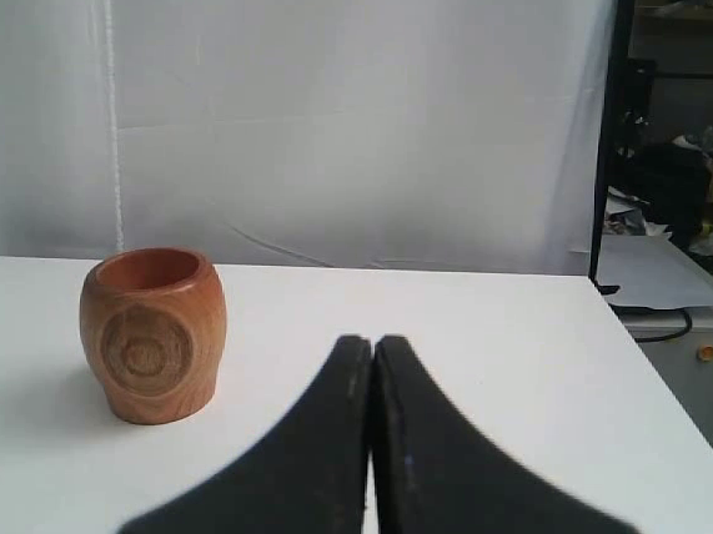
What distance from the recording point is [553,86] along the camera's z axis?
0.758 meters

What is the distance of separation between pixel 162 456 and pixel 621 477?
1.061 ft

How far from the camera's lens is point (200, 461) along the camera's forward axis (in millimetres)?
445

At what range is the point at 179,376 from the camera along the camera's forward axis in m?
0.461

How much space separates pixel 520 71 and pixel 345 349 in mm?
719

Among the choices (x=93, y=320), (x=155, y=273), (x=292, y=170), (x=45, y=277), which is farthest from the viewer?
(x=292, y=170)

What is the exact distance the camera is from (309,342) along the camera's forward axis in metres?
0.597

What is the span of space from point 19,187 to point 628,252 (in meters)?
1.045

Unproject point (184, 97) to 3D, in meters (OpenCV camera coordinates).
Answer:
(-0.218, -0.214, 0.775)

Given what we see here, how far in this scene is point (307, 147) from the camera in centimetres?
79.9

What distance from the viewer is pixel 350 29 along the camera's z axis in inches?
28.86

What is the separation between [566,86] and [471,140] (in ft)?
0.432

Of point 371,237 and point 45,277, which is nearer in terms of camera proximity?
point 45,277

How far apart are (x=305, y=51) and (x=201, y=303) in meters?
0.415

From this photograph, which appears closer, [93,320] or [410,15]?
[93,320]

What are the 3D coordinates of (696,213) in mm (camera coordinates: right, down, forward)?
(1452, -228, 2631)

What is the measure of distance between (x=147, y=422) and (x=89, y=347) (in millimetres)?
76

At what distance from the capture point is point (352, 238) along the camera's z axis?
84.6 centimetres

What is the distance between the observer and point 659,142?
3.040m

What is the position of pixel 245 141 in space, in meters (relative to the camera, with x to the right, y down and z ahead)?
(-0.145, -0.164, 0.798)

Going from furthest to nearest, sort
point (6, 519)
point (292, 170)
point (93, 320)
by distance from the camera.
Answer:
point (292, 170)
point (93, 320)
point (6, 519)

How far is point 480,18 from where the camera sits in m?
0.723

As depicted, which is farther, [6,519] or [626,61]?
[626,61]
